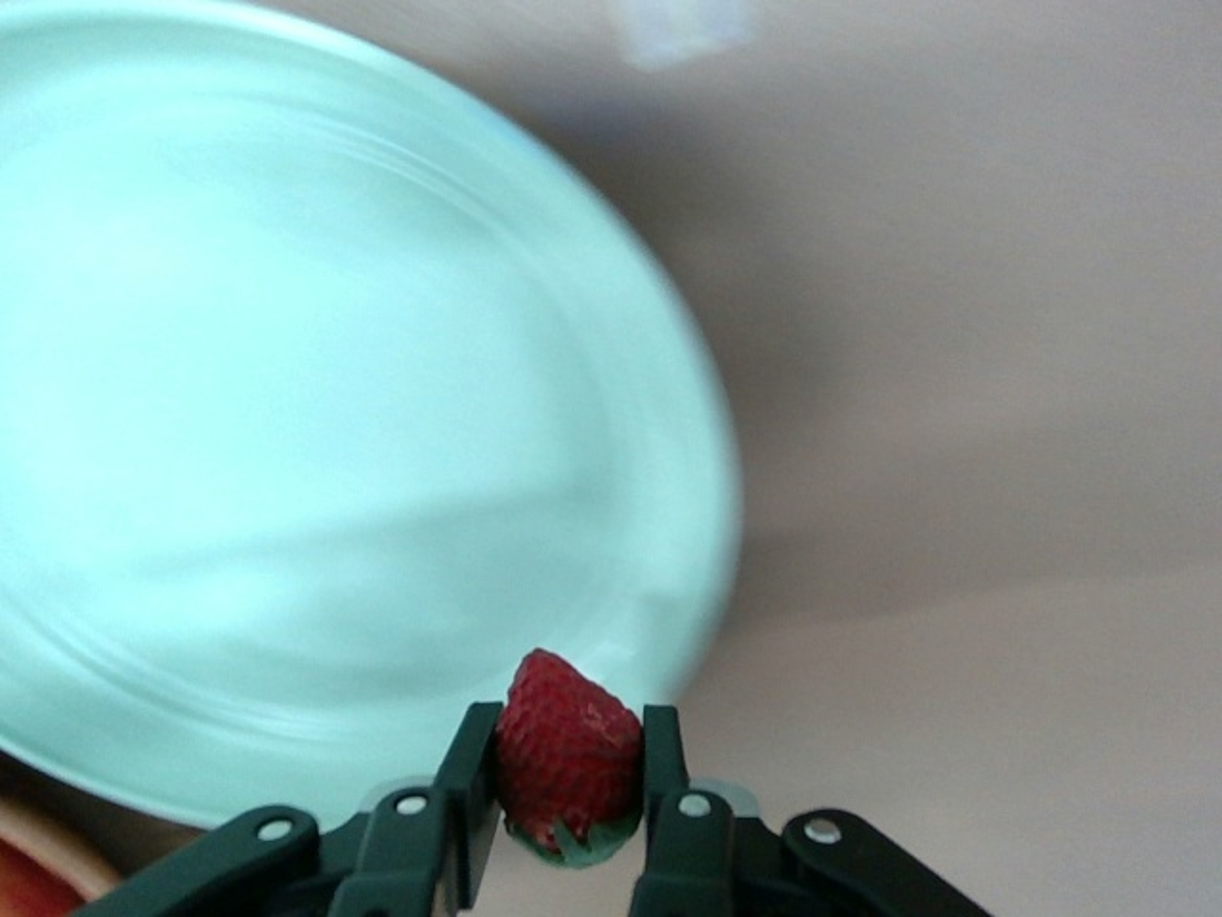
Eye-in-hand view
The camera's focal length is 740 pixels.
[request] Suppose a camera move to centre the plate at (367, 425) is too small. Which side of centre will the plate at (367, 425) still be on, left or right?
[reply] Left
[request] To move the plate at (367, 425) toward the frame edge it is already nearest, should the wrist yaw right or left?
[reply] Right
